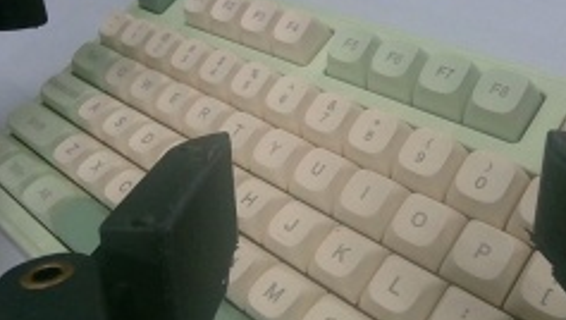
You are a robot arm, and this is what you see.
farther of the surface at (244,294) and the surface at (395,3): The surface at (395,3).
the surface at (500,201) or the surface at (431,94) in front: The surface at (500,201).
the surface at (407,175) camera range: 14.4 centimetres.
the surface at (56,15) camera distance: 34.1 centimetres.
